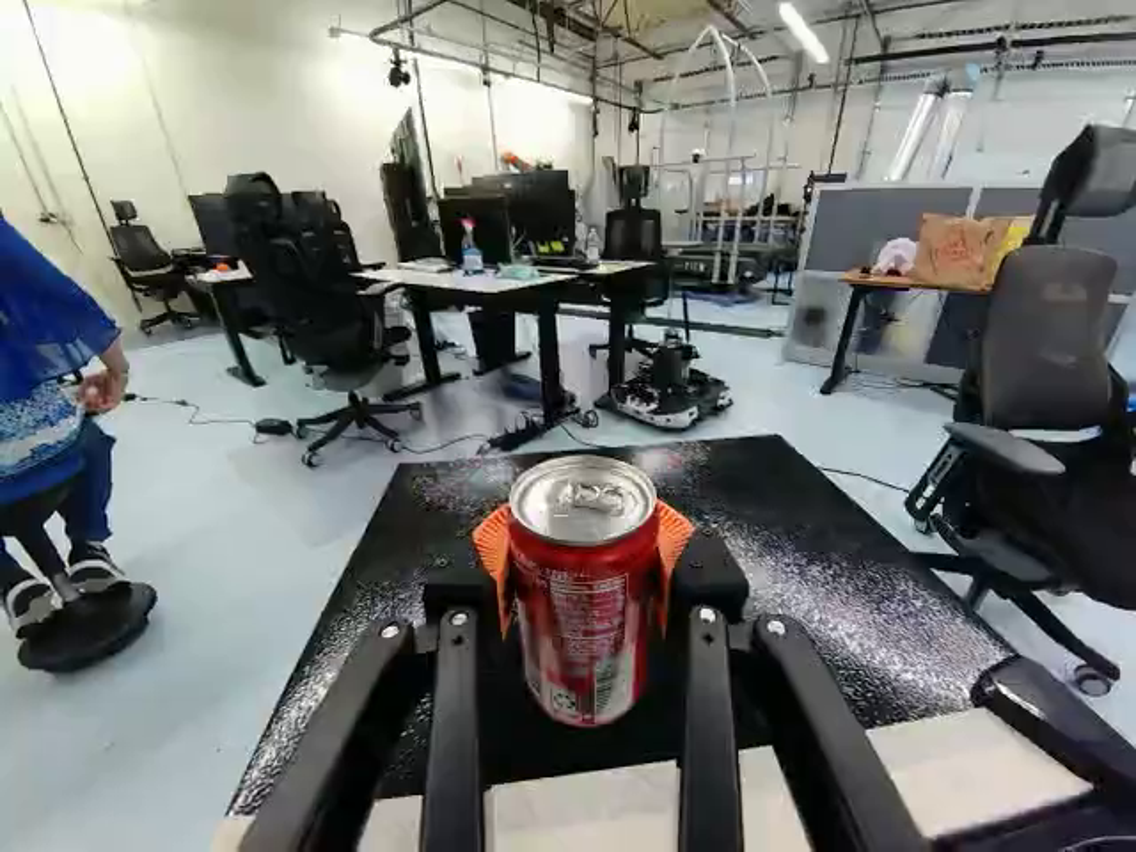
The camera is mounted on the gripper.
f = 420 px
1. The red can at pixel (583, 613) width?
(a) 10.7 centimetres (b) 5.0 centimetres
b
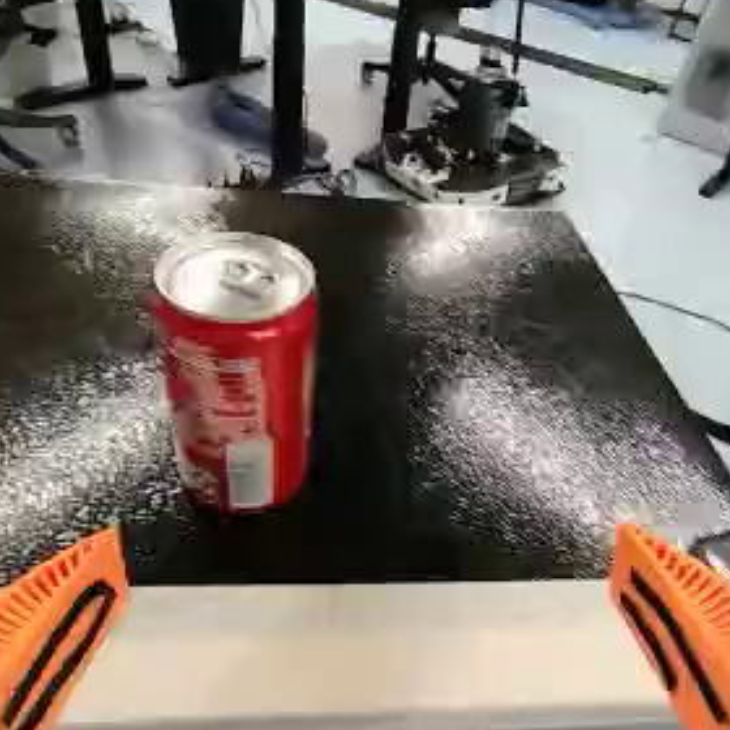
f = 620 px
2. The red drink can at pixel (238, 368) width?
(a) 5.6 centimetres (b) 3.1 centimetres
a
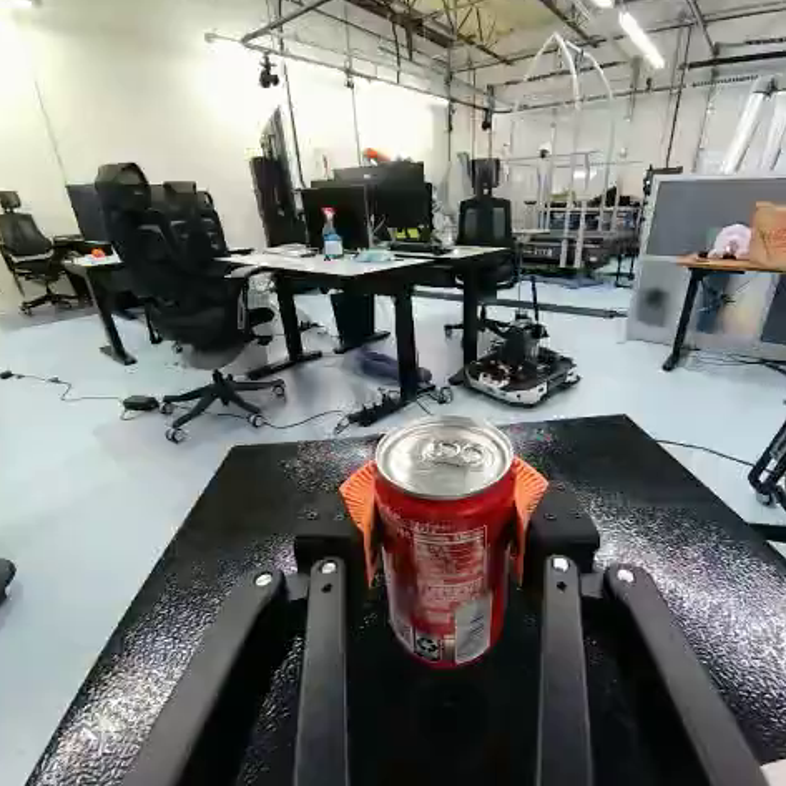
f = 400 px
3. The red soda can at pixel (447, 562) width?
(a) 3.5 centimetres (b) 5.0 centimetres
b
